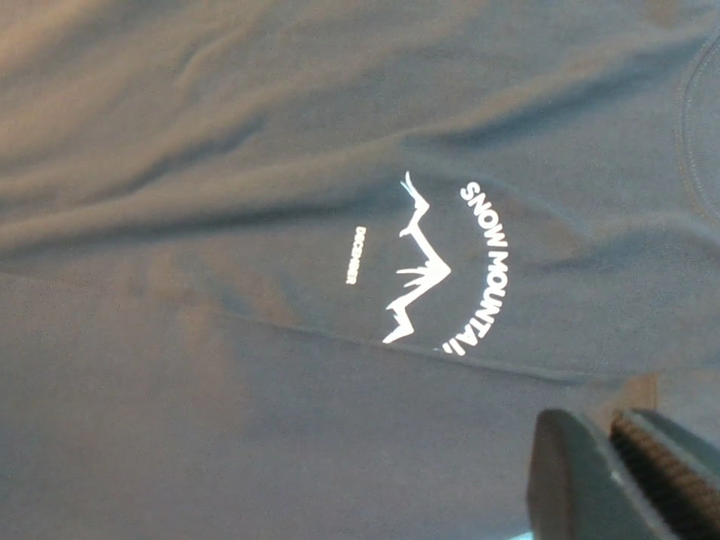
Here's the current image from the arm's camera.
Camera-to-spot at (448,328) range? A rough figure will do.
31 cm, roughly.
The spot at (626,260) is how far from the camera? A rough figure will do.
Around 32 cm.
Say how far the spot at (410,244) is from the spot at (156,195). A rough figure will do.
Estimated: 12 cm.
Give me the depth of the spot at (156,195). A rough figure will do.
About 33 cm.
